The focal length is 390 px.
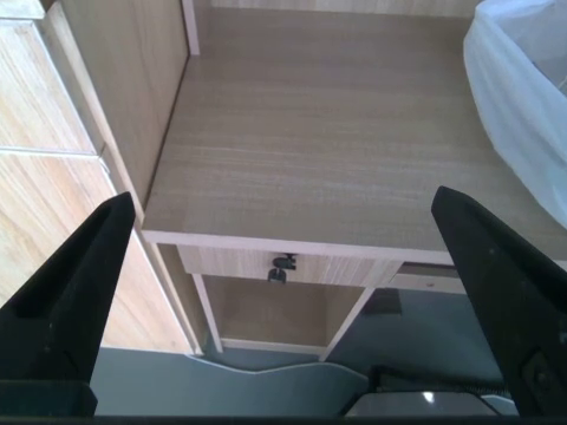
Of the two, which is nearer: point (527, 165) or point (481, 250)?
point (481, 250)

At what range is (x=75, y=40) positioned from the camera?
0.865 ft

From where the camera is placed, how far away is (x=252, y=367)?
1002mm

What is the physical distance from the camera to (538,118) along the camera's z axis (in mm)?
436

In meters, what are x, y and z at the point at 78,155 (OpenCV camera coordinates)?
(-0.184, -0.051, 0.335)

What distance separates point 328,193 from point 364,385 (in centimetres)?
72.7

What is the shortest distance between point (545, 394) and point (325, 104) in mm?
506

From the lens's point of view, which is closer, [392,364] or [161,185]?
[161,185]

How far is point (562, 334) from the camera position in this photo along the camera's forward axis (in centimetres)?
8.3

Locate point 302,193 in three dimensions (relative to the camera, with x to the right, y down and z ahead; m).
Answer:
(0.021, -0.022, 0.467)

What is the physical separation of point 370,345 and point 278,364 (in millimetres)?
253

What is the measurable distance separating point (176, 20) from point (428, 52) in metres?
0.390

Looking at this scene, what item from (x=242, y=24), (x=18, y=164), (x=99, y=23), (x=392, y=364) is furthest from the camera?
(x=392, y=364)

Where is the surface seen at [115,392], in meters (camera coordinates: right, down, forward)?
(-0.424, 0.454, 0.935)

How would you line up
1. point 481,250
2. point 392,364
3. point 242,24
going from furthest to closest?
1. point 392,364
2. point 242,24
3. point 481,250

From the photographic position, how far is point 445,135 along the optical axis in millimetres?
543

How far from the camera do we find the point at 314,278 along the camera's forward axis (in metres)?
0.545

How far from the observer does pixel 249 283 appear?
1.010 metres

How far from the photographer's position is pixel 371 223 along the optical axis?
450 millimetres

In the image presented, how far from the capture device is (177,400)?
3.086 feet

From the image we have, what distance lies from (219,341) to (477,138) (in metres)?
0.691

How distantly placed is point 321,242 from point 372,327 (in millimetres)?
749

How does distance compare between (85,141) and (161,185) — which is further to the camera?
(161,185)
